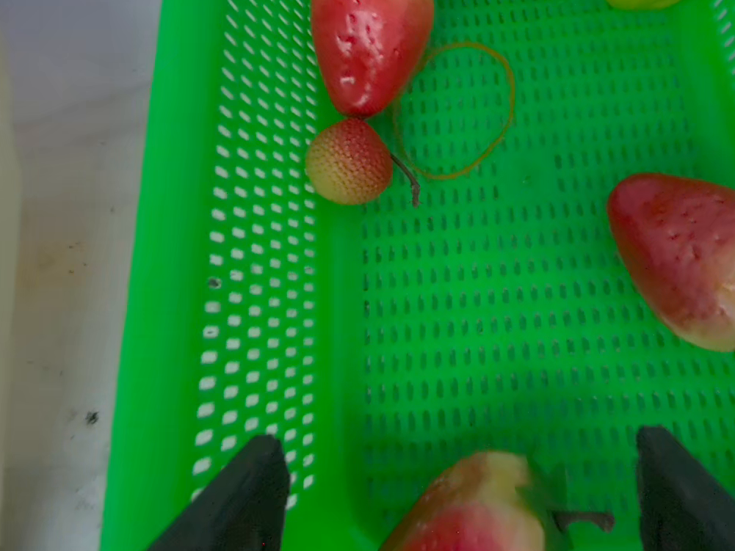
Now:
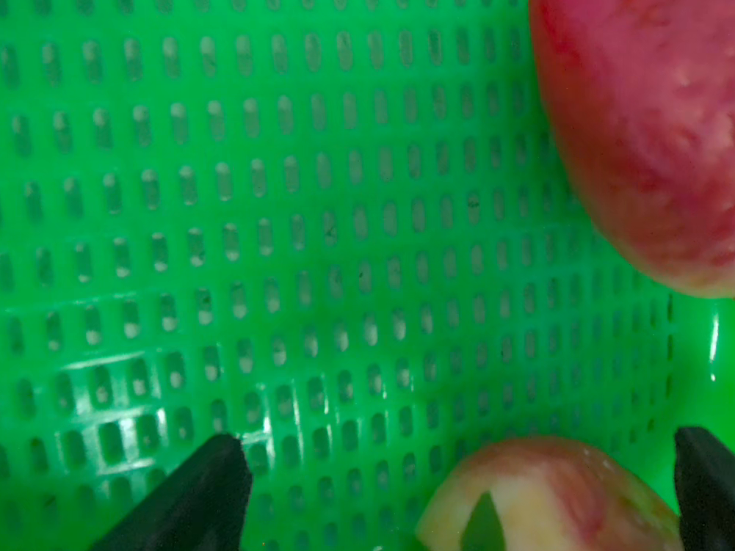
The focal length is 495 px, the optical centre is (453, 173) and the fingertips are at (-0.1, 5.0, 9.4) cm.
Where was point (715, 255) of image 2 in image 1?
[700, 314]
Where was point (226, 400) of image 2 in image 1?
[475, 408]
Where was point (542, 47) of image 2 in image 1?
[615, 230]
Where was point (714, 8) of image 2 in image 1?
[685, 202]
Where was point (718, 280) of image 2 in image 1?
[709, 330]
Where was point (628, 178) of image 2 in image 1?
[654, 281]
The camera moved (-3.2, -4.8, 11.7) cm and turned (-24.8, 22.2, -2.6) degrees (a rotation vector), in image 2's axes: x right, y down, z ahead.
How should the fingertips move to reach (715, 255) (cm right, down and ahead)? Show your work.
In image 1: (700, 314)
Lens distortion: small
With the camera's turn undone = (700, 314) rotated by (24.8, -22.2, 2.6) degrees = (484, 96)
Disparity in x = 484 - 715 = -231 px
Pixels from centre = 484 - 453 = 31 px
Depth = (focal length · move right - pixels from centre · move ahead) / disparity = (495 · (-3.2) - 31 · 11.7) / (-231) = (-1584 - 362.7) / (-231) = -1946.7 / (-231) = 8.4 cm
Right of the camera = (x - centre x) · depth / focal length = (715 - 453) · 8.4 / 495 = 4.4 cm
Down from the camera = (y - centre y) · depth / focal length = (255 - 173) · 8.4 / 495 = 1.4 cm
Offset = (right, down, depth) - fingertips = (4.4, 1.4, 8.4) - (-0.1, 5.0, 9.4) = (4.5, -3.6, -1.0) cm
Between the fingers? no
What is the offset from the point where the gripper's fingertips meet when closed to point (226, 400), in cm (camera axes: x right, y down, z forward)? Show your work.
In image 1: (475, 408)
Lens distortion: small
With the camera's turn undone = (475, 408) rotated by (24.8, -22.2, 2.6) degrees = (275, 179)
Disparity in y = 179 - 400 = -221 px
Pixels from centre = 179 - 173 = 6 px
Depth = (focal length · move down - pixels from centre · move ahead) / disparity = (495 · (-4.8) - 6 · 11.7) / (-221) = (-2376 - 70.2) / (-221) = -2446.2 / (-221) = 11.1 cm
Right of the camera ≈ -5.1 cm
Down from the camera ≈ 4.8 cm
Offset = (right, down, depth) - fingertips = (-5.1, 4.8, 11.1) - (-0.1, 5.0, 9.4) = (-5.0, -0.2, 1.7) cm
Between the fingers? no
